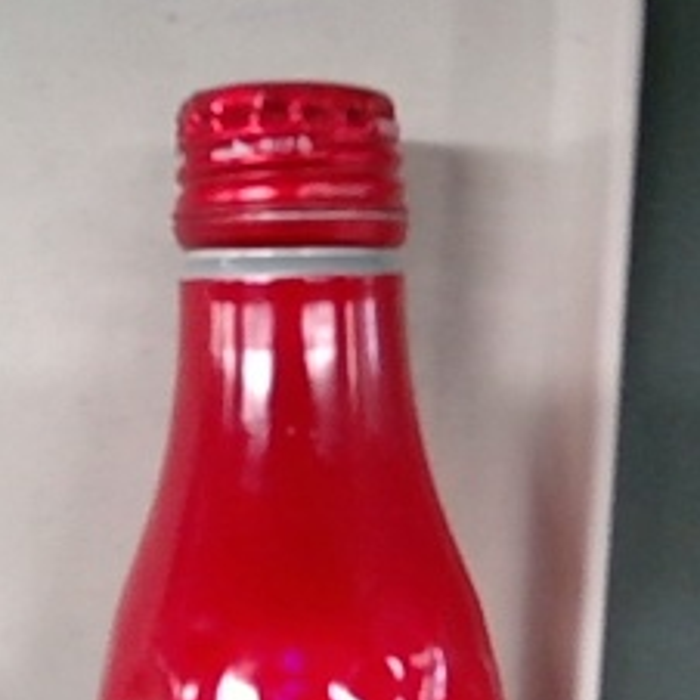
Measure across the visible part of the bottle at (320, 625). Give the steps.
Physical span ≈ 4.5 cm
Edges: (116, 625), (481, 625)
Span in pixels = 481 − 116 = 365 px
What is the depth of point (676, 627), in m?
0.188
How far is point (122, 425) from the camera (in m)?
0.181
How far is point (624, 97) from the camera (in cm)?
17.6
